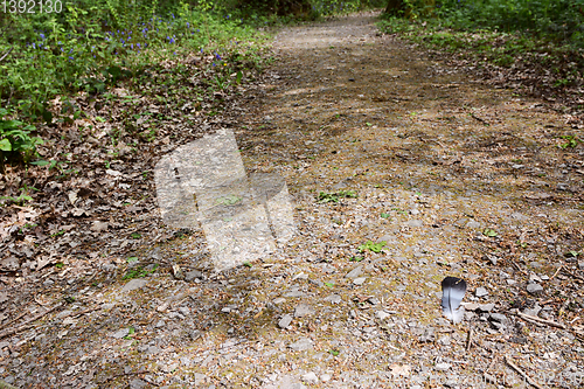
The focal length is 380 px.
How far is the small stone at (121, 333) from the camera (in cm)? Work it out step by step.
Edges: (112, 336), (129, 328)
Real span ≈ 11.6 cm
Apparent span = √((129 - 112)² + (336 - 328)²) = 19 px
Depth = focal length × real span / apparent span = 380 × 11.6 / 19 = 232.0 cm
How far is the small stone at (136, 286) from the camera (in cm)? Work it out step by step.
Edges: (122, 288), (147, 281)
Real span ≈ 18.9 cm
Apparent span = √((147 - 122)² + (288 - 281)²) = 26 px
Depth = focal length × real span / apparent span = 380 × 18.9 / 26 = 276.2 cm
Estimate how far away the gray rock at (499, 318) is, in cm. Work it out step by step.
Edges: (489, 315), (507, 320)
Real span ≈ 10.7 cm
Apparent span = √((507 - 489)² + (320 - 315)²) = 19 px
Depth = focal length × real span / apparent span = 380 × 10.7 / 19 = 214.0 cm
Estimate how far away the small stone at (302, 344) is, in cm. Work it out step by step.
Edges: (291, 349), (312, 340)
Real span ≈ 12.3 cm
Apparent span = √((312 - 291)² + (349 - 340)²) = 23 px
Depth = focal length × real span / apparent span = 380 × 12.3 / 23 = 203.2 cm
